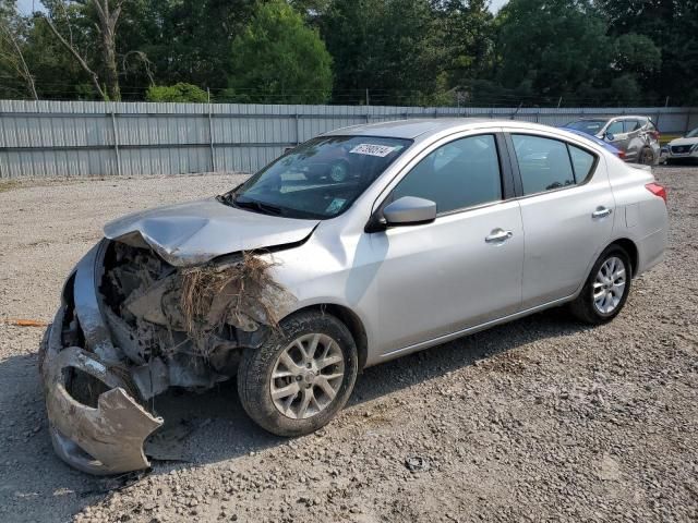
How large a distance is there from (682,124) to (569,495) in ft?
120

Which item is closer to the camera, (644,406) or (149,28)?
(644,406)

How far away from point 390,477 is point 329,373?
0.69 meters

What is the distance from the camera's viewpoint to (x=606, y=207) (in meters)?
4.83

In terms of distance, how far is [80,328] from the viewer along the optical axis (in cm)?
348

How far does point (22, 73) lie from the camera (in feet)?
101

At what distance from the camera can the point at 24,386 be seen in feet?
13.2

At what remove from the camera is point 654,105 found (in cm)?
3931

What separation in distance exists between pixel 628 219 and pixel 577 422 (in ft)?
7.01

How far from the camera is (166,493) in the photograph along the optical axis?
295cm

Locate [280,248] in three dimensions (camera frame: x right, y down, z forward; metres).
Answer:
(-0.37, -0.07, 3.29)

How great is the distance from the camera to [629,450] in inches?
131

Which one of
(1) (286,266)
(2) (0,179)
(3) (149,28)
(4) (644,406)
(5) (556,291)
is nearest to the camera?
(1) (286,266)

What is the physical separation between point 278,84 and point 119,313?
88.4 ft

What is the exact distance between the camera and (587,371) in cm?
431

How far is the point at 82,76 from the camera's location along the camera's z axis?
3584 centimetres

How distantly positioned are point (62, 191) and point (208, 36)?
25.1m

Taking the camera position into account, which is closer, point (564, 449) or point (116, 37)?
point (564, 449)

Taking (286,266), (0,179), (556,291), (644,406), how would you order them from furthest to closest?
(0,179)
(556,291)
(644,406)
(286,266)

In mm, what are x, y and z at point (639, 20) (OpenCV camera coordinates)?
(19759, -16423, 41031)

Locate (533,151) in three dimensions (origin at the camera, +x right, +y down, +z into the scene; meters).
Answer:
(1.39, -0.83, 4.55)

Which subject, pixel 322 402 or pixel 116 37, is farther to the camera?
pixel 116 37

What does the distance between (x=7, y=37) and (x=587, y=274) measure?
3526 cm
